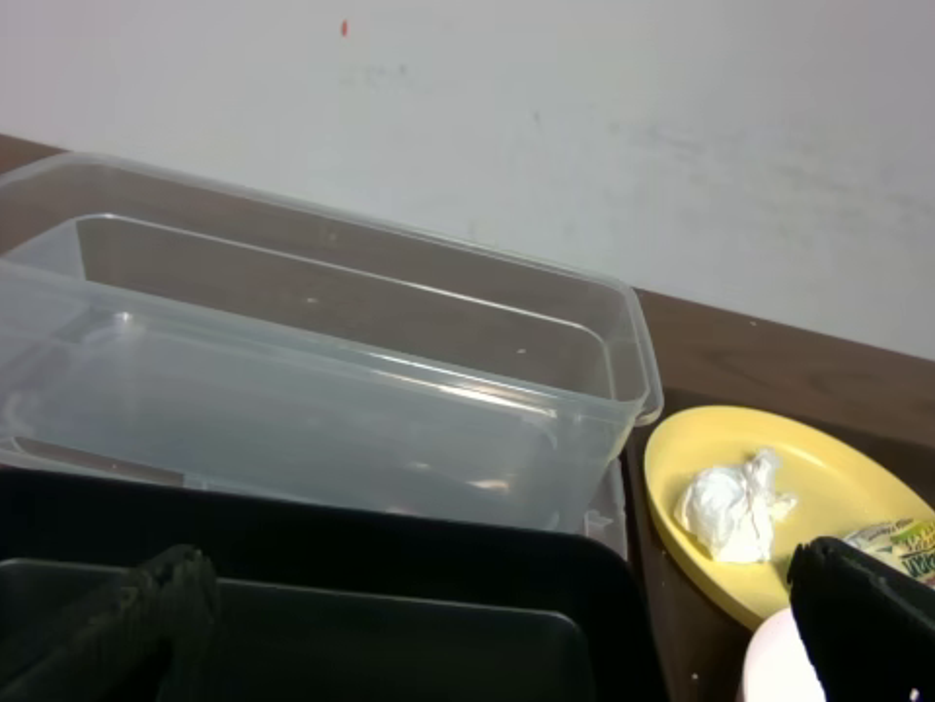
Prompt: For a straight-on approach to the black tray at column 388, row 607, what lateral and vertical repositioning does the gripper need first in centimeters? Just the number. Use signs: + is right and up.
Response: [-4.6, -14.0]

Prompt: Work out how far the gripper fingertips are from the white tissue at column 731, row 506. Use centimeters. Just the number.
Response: 26.3

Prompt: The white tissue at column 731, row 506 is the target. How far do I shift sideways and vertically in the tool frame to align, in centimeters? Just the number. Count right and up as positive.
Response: [11.9, -14.2]

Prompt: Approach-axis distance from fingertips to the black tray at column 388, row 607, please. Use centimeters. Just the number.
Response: 11.9

